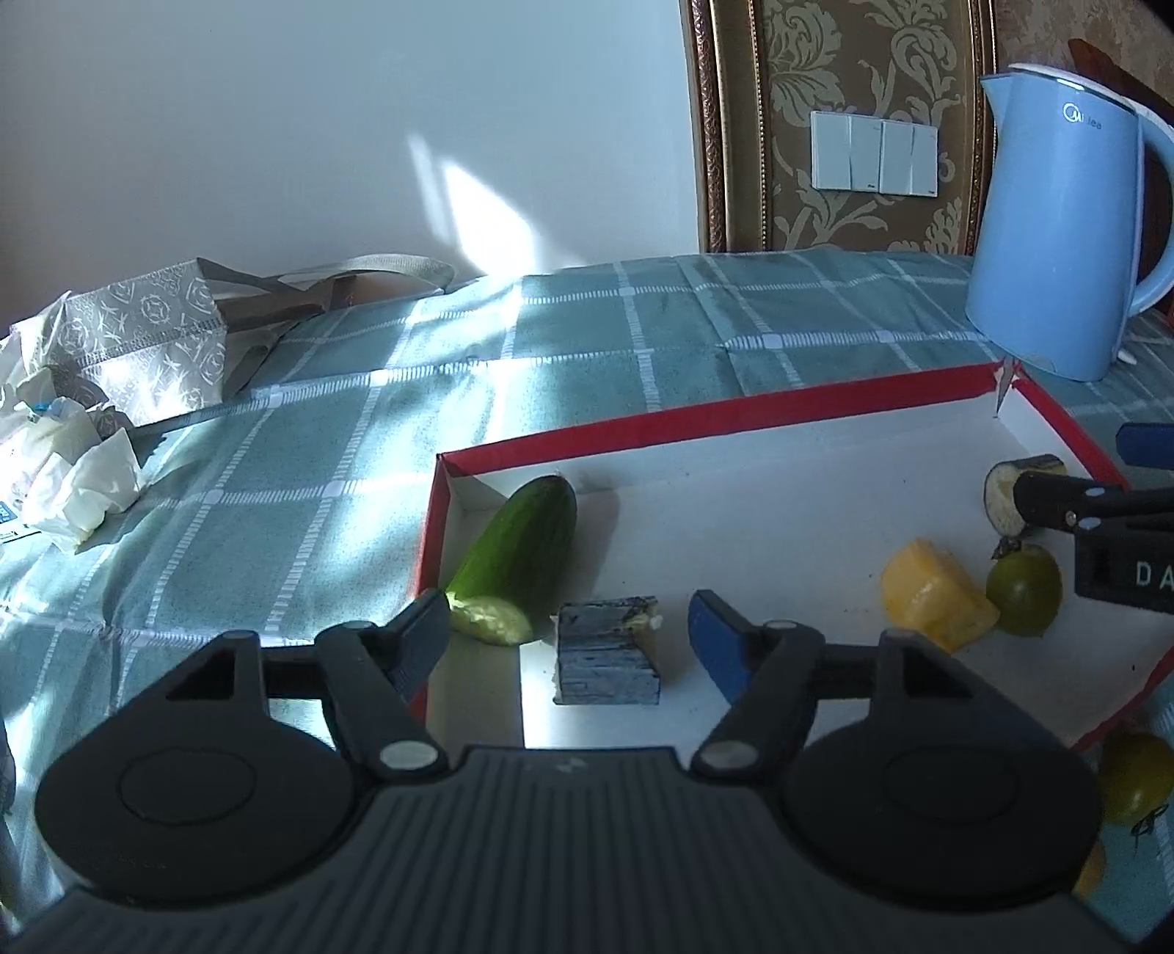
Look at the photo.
[request] Taking error as where the robot ended minus where it should be, in image x increasing rightward: if it should be at the green tomato at [1025, 584] but ended at the cut cucumber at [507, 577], is the error positive or negative?
[reply] negative
[request] To get the red-rimmed white tray at [784, 501] more centred, should the arm rotate the camera a bit left?
[reply] no
[request] If the photo were flipped vertically, which side would the green tomato at [1025, 584] be on, left or right?
[reply] right
